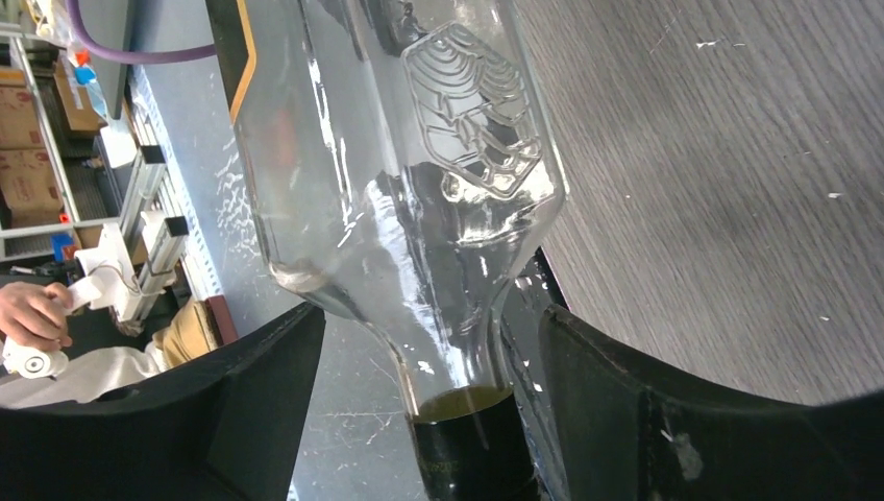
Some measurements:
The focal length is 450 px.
[request] Check whether the bottle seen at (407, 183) sits less than 20cm away from the jaw tips.
[reply] yep
